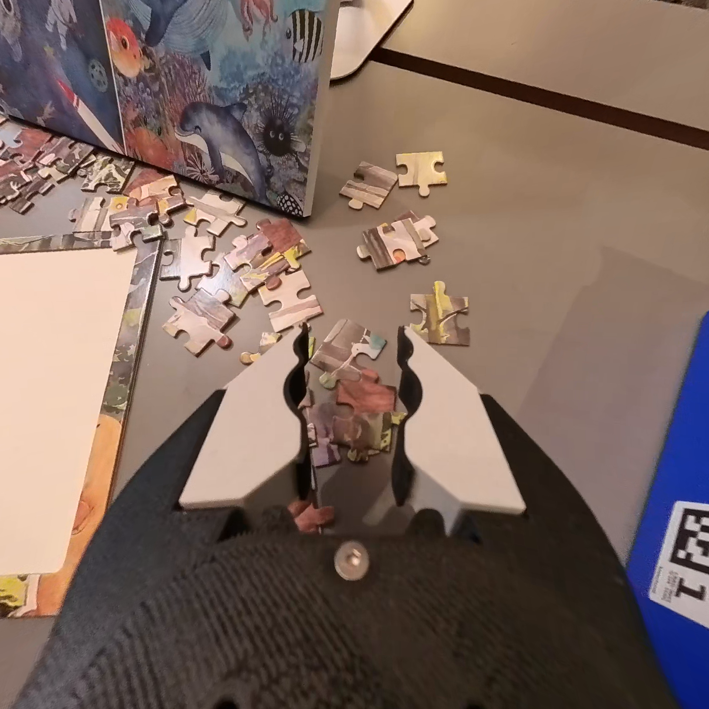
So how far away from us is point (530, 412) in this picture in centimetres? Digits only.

15.6

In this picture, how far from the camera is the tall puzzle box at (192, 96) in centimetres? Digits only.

18.7

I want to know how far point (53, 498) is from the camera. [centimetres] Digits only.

15.2

